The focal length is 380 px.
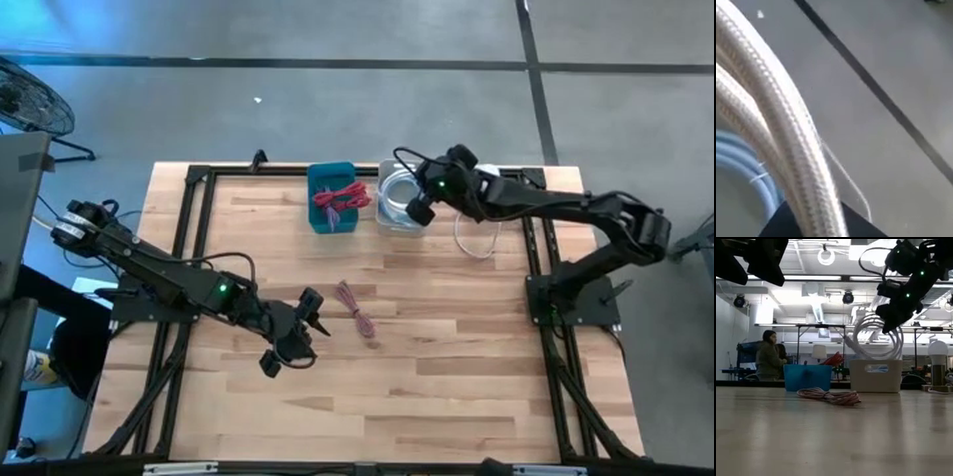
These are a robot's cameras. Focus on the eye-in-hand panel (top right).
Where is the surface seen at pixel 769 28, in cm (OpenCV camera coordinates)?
(-30.1, -40.4, 170.1)

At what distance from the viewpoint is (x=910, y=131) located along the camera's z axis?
1798mm

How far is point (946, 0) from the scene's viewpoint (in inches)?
107.34

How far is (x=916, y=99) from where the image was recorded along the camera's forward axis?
1.96 m

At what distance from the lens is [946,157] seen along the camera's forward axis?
1831mm

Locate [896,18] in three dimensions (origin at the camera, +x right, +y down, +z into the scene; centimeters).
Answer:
(34.5, -57.6, 229.3)

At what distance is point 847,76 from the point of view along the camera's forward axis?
1.79 meters

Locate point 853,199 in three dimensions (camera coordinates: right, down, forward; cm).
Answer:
(1.1, 5.0, 23.1)

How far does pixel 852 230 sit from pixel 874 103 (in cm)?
170.8

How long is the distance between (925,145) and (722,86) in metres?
1.78

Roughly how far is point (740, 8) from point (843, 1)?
0.64m

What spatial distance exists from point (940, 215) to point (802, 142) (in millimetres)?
1642

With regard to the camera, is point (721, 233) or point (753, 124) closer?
point (753, 124)

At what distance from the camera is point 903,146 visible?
171.8 centimetres

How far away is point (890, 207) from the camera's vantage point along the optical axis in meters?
1.49

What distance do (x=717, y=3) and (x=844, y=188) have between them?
179mm

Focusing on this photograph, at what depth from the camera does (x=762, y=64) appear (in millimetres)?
70

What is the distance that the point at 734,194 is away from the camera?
26.8cm
